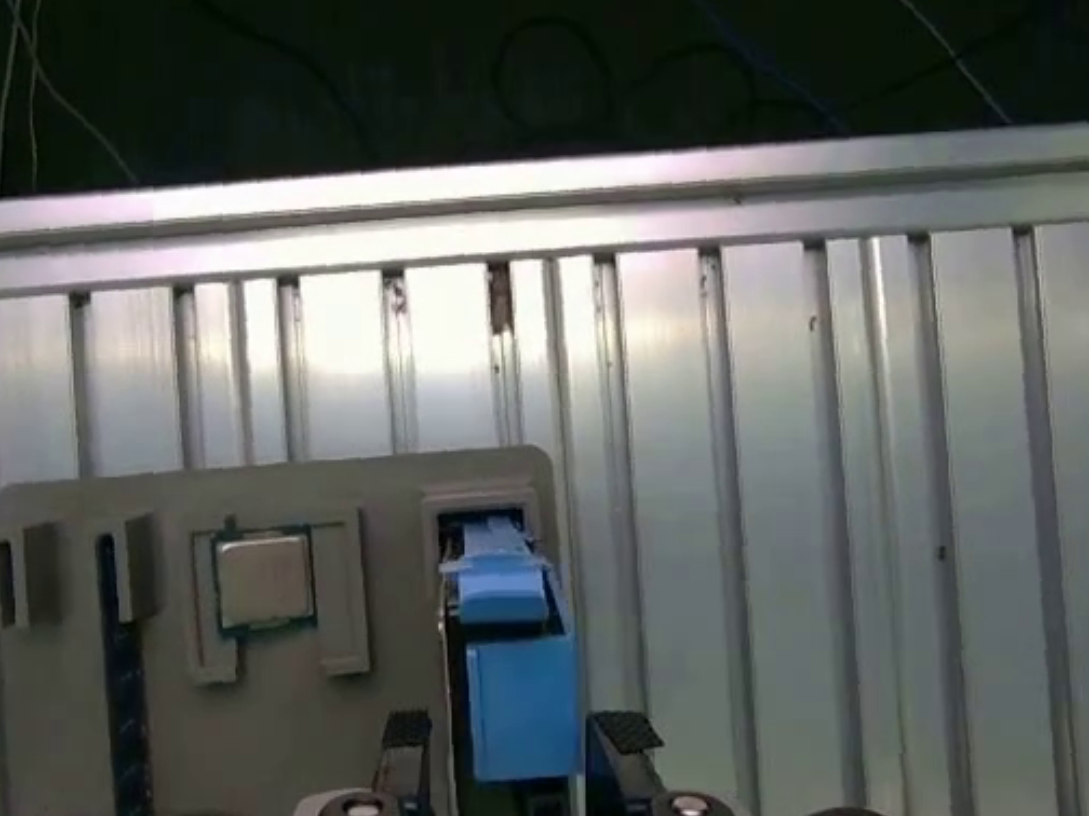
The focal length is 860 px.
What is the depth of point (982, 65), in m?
1.172
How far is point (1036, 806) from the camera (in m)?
0.319
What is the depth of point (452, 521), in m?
0.286
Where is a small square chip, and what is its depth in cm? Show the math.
Position in the image: (266, 581)
Opposite edges: (216, 584), (309, 577)
Span in pixels = √((309 - 216)² + (584 - 577)²) = 93 px
True span ≈ 3.2 cm
Depth = focal length × true span / span in pixels = 860 × 3.2 / 93 = 29.6 cm
